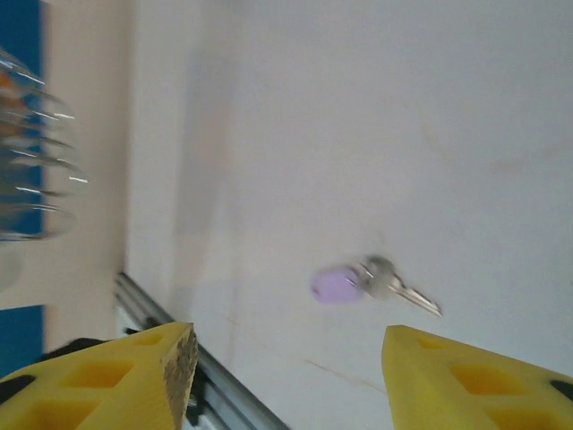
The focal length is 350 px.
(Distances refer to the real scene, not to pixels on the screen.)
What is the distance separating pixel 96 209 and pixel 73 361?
2.299ft

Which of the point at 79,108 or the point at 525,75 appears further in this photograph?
the point at 79,108

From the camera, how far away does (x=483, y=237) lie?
169mm

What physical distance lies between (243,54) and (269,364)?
0.951 feet

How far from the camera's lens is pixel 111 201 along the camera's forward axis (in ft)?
2.31

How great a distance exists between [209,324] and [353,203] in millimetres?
251

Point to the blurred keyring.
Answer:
(337, 285)

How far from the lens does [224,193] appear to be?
37.1 cm

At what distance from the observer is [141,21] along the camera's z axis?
1.960ft

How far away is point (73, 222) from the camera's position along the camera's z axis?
666 mm

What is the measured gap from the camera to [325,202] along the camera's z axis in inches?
9.95

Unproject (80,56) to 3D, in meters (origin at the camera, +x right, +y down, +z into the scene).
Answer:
(-0.375, -0.290, 0.638)

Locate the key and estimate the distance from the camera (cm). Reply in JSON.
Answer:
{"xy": [358, 282], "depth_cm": 22.9}

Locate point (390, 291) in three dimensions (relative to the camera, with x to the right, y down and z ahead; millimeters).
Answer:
(64, 46, 210)

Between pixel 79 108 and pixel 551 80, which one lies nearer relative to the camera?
pixel 551 80

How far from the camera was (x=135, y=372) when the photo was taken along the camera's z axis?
2.62 inches

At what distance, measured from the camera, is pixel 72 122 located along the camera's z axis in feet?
2.12

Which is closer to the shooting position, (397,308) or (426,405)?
(426,405)

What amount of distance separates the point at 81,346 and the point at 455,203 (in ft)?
1.42
